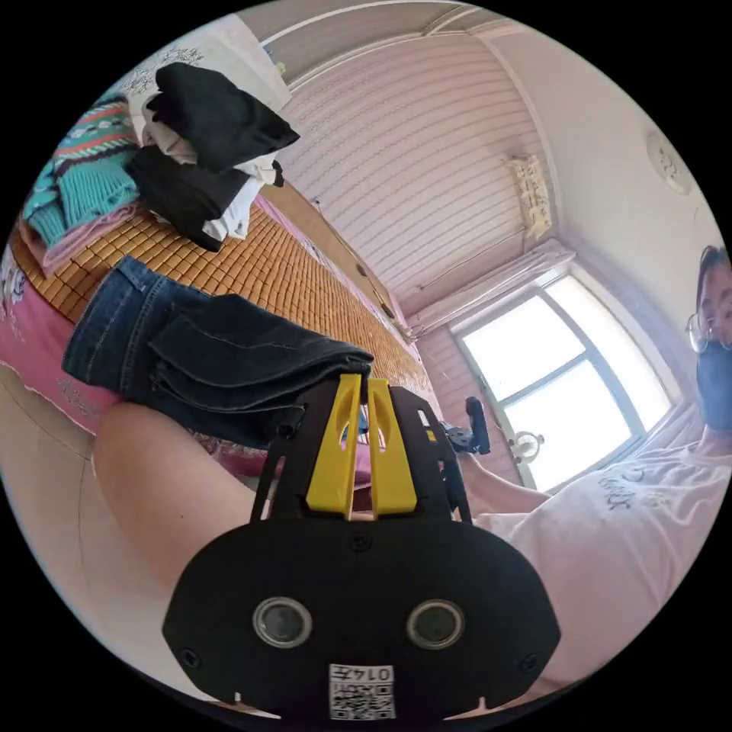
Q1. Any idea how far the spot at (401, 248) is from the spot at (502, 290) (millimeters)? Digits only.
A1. 1683

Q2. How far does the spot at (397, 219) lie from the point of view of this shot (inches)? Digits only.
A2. 87.0

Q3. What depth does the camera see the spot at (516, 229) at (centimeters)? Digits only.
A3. 235.6

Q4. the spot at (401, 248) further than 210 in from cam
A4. no

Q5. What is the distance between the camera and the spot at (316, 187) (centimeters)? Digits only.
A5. 173.4

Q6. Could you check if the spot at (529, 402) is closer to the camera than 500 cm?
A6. yes

